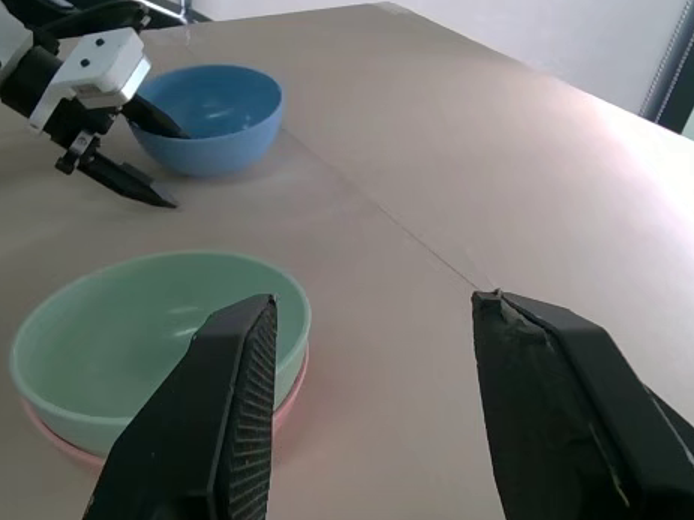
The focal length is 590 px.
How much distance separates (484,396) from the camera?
9.4 cm

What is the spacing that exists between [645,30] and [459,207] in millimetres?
561

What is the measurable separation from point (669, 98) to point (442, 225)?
568mm

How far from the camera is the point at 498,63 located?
777 mm

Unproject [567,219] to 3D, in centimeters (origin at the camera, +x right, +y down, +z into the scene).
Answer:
(18.1, -3.3, 49.2)

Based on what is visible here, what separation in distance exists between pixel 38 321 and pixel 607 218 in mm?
433

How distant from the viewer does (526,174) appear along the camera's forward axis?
1.778 ft

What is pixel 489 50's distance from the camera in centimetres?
81.3

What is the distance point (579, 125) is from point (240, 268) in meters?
0.472

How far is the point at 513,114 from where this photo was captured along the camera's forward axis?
644 mm

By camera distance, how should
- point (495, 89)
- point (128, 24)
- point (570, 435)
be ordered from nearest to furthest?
point (570, 435)
point (128, 24)
point (495, 89)

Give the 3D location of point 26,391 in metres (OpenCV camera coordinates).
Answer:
(-0.125, 0.051, 0.224)

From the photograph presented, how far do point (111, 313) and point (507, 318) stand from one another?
0.260m

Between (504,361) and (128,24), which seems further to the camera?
(128,24)

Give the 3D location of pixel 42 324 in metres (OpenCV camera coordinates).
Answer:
(-0.140, 0.030, 0.265)

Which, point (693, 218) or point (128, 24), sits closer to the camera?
point (128, 24)

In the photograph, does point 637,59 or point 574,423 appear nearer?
point 574,423

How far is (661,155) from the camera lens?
23.86 inches

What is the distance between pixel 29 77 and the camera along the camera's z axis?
37.7 cm

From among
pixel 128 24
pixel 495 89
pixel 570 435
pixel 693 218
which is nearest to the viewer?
pixel 570 435

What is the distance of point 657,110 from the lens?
2.796 feet

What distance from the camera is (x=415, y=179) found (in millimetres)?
514

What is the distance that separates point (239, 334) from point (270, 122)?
0.397m
